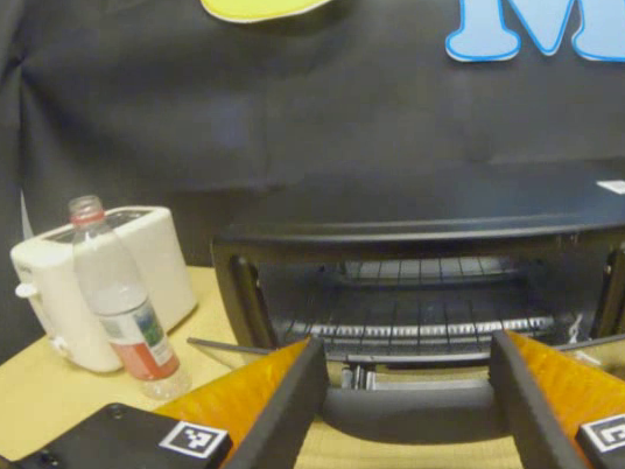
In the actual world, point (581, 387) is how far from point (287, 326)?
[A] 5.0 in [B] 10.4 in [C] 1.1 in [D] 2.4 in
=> [B]
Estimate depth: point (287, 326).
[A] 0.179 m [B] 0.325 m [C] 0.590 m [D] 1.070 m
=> [B]
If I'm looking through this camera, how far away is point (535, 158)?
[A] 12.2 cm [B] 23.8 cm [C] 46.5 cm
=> [C]
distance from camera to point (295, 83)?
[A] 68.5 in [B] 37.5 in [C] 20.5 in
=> [C]
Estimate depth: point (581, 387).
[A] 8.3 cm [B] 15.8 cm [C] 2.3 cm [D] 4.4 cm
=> [A]
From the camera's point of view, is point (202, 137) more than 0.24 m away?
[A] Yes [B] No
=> [A]
